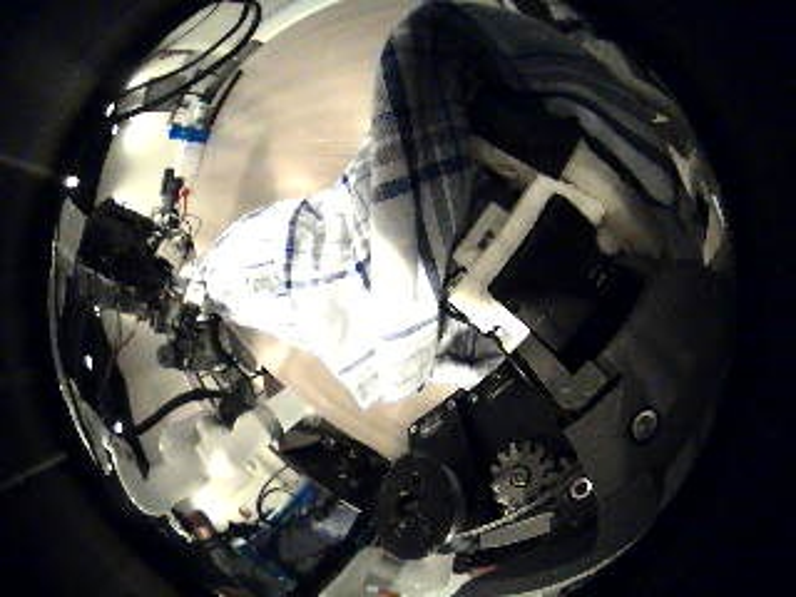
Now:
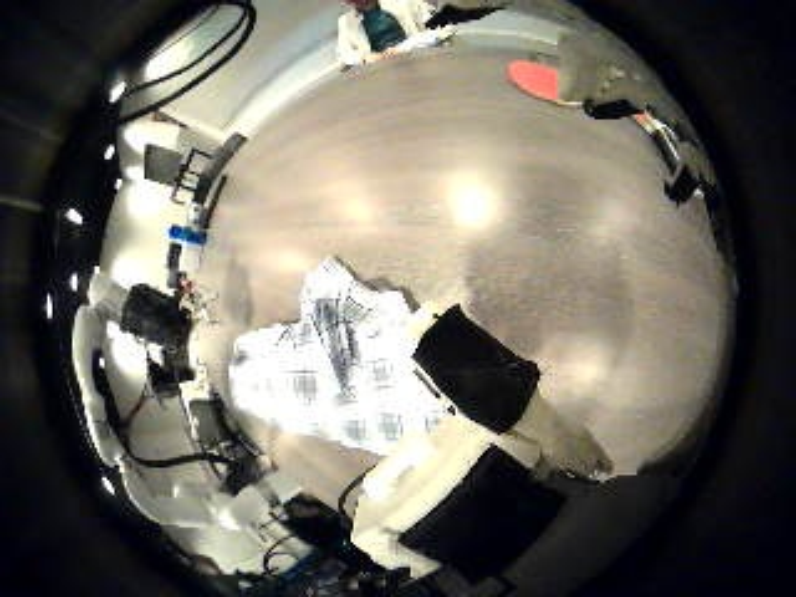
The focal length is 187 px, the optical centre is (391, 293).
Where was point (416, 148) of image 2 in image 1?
out of view
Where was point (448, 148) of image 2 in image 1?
out of view
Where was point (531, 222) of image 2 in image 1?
out of view
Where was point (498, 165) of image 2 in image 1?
out of view
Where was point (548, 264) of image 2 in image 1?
out of view
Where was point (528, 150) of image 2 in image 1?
out of view
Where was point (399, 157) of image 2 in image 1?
out of view
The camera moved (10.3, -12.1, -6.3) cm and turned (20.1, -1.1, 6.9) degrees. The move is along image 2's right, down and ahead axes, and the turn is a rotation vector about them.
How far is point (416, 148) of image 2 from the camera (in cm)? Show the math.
Same point in image 1: out of view, so can't triangulate
Depth by eye: about 23.6 cm
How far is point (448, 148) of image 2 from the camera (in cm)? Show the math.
Same point in image 1: out of view, so can't triangulate
Depth by eye: about 21.5 cm
